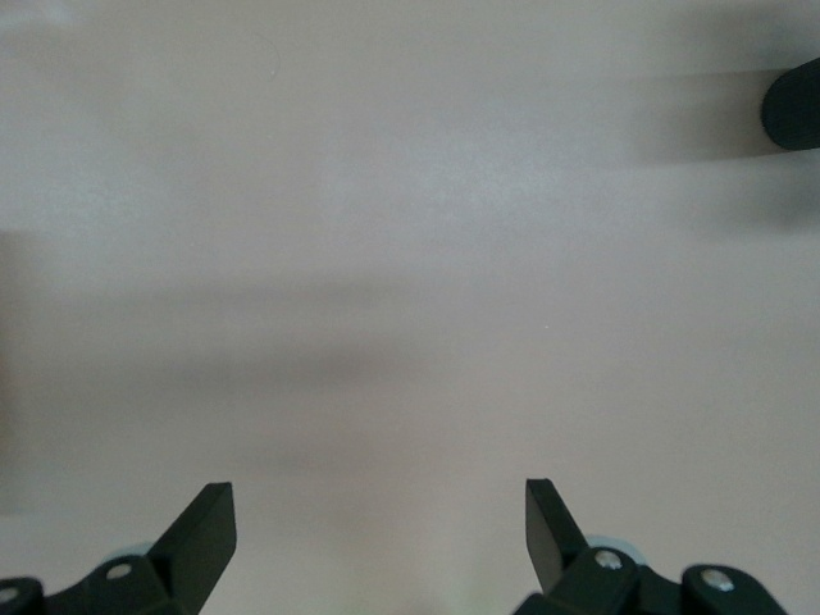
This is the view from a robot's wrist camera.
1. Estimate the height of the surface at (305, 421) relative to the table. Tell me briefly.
It's 0.0 centimeters up.
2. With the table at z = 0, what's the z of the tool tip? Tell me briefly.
The drop is 47.0 centimeters.
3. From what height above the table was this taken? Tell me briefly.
It's 62.1 centimeters up.
